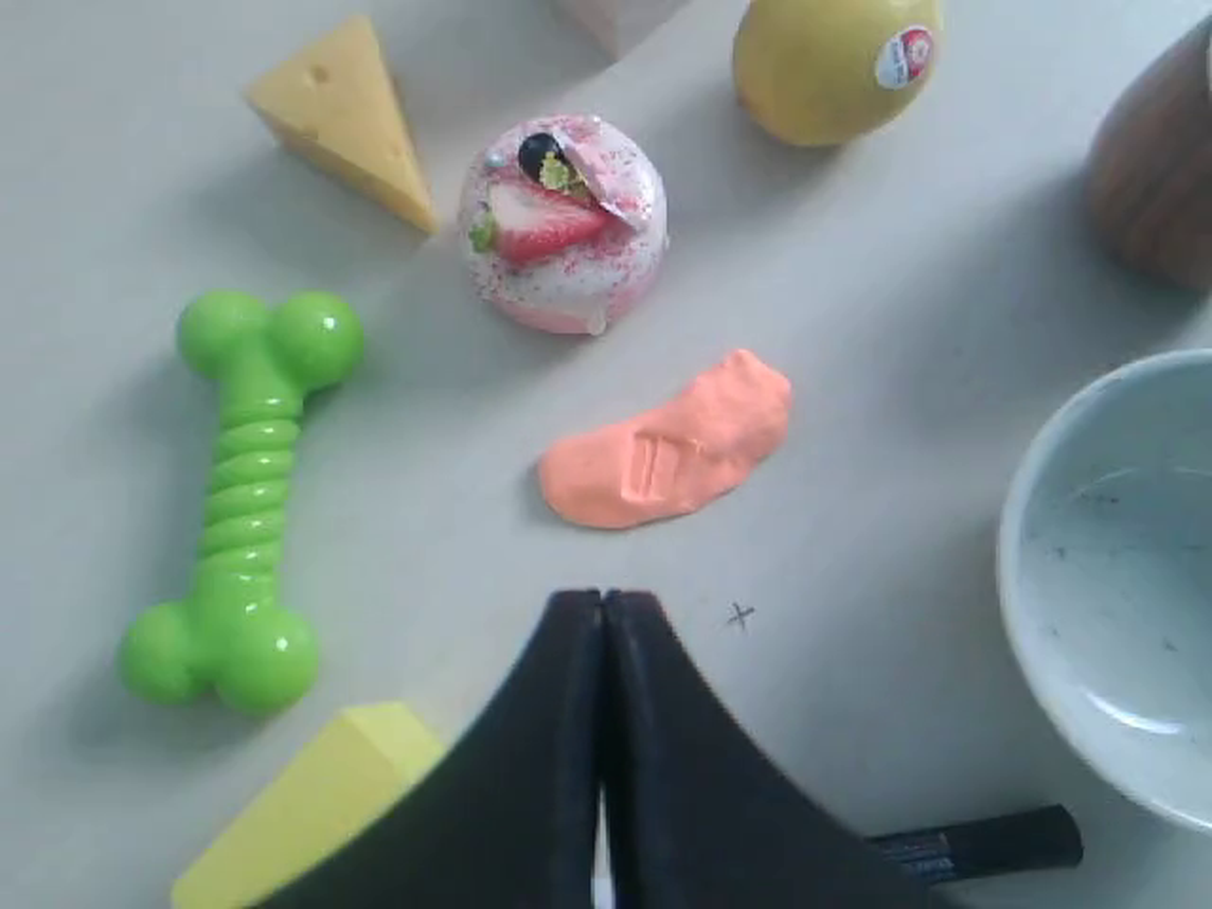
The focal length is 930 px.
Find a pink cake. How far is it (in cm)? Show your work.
Position in the image: (561, 213)
Opposite edges: (563, 116), (563, 332)
Span in pixels = 332 - 116 = 216 px
True span ~ 6.7 cm
Distance = focal length * true span / span in pixels = 930 * 6.7 / 216 = 28.8 cm
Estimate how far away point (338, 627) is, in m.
0.296
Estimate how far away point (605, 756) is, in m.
0.100
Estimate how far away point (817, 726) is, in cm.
28.3
